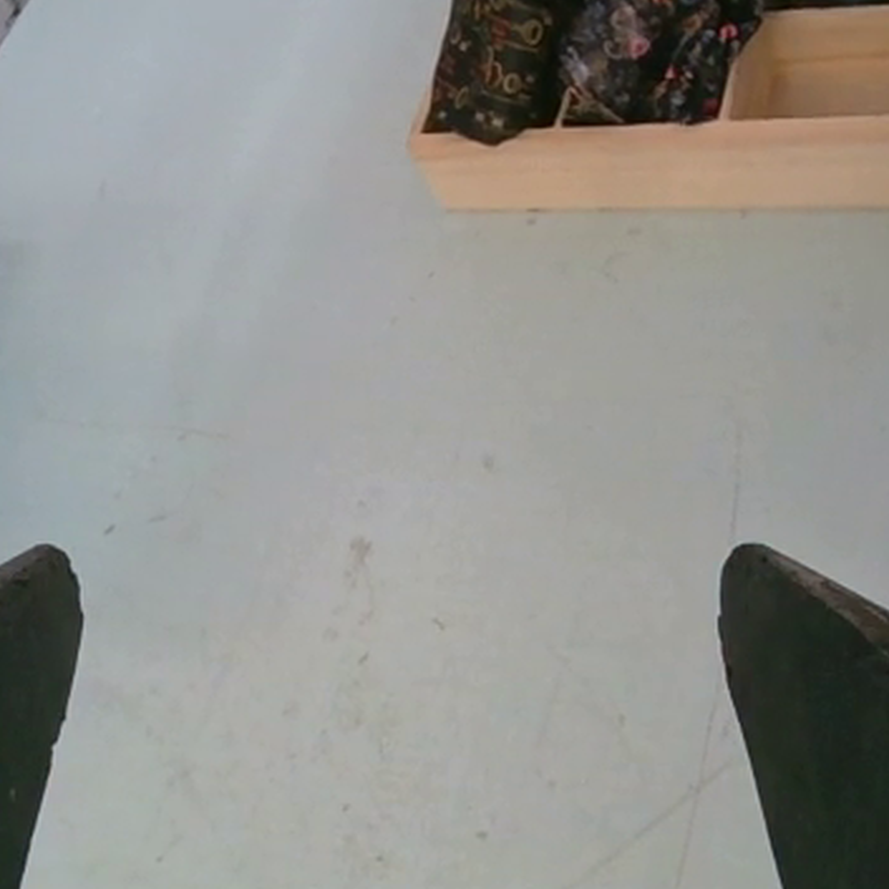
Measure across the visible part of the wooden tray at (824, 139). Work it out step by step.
True span ≈ 9.3 cm
Opposite edges: (781, 11), (782, 208)
Apparent span = √((782 − 781)² + (208 − 11)²) = 197 px
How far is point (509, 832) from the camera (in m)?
0.413
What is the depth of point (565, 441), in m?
0.483
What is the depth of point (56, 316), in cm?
67.3
